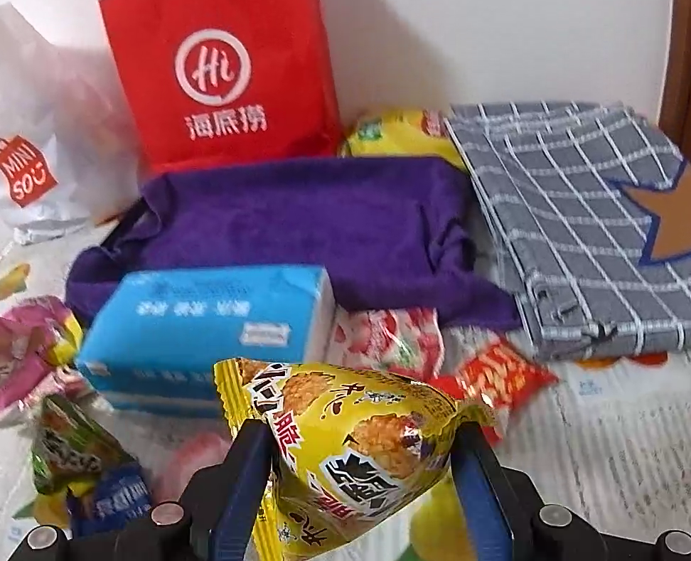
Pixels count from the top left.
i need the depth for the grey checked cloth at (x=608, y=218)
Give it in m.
About 0.342 m.
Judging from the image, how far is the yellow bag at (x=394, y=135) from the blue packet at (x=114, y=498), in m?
Looks like 0.428 m.
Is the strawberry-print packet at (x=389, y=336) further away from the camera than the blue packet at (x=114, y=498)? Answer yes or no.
Yes
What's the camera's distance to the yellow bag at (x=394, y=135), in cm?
It's about 46.6 cm away.
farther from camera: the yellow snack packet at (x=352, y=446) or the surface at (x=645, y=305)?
The surface at (x=645, y=305) is further away.
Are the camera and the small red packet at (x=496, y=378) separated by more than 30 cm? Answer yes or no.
No
